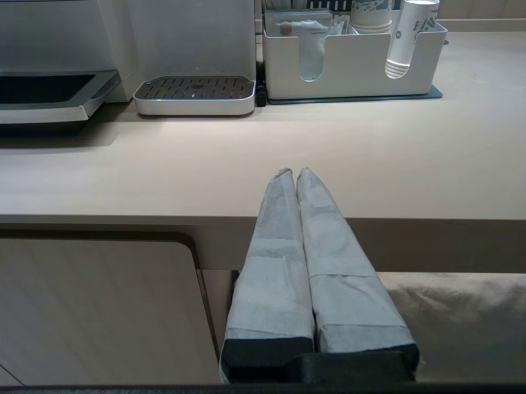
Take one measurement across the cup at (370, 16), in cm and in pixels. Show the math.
Actual span ≈ 6.5 cm
Endpoints: (350, 16), (390, 16)
Span in pixels = 390 - 350 = 40 px
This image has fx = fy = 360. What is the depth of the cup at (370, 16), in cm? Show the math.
Distance = focal length · actual span / span in pixels = 360 · 6.5 / 40 = 58.5 cm
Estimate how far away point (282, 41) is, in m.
0.53
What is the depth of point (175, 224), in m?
0.40
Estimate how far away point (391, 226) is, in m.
0.38
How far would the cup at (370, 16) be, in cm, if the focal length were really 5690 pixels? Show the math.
Distance = focal length · actual span / span in pixels = 5690 · 6.5 / 40 = 924.6 cm
